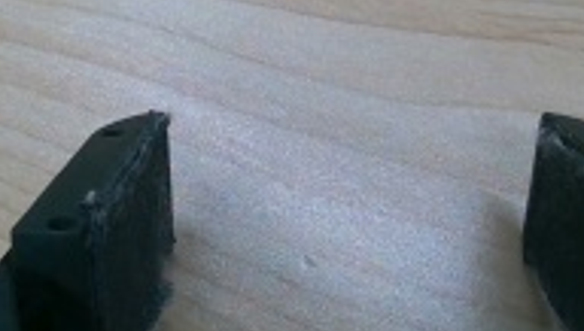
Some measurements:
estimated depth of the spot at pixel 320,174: 11.4 centimeters
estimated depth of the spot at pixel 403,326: 10.3 centimeters
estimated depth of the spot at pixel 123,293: 7.3 centimeters
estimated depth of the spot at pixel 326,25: 12.8 centimeters
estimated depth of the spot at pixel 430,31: 12.8 centimeters
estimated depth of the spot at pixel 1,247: 10.9 centimeters
